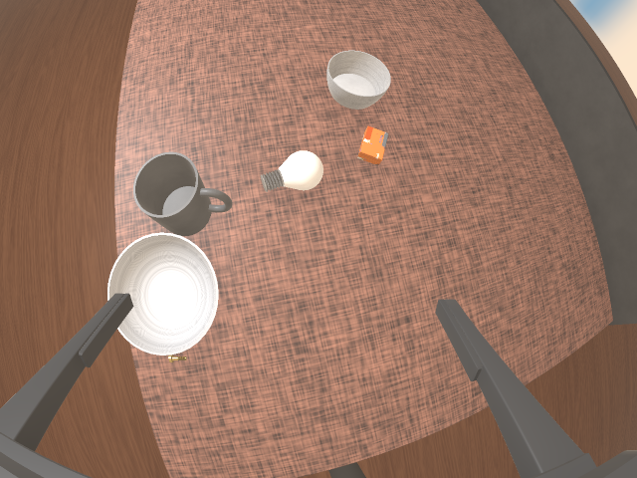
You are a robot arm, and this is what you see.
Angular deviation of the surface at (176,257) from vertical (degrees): 48
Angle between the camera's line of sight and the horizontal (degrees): 75
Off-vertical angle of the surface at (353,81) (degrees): 90
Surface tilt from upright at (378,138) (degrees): 90
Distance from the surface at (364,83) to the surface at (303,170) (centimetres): 24.4
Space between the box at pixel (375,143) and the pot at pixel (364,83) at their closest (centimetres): 3.9
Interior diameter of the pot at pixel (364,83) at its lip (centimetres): 10.3
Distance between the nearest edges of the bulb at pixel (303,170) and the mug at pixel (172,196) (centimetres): 5.0
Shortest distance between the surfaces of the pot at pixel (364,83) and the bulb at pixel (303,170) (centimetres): 11.8
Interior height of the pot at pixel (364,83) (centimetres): 4.9
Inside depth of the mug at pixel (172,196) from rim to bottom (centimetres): 9.5
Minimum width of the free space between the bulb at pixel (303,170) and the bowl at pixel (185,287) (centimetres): 11.7
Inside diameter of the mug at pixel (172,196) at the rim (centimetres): 7.6
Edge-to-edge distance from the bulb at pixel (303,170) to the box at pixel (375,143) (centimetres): 6.7
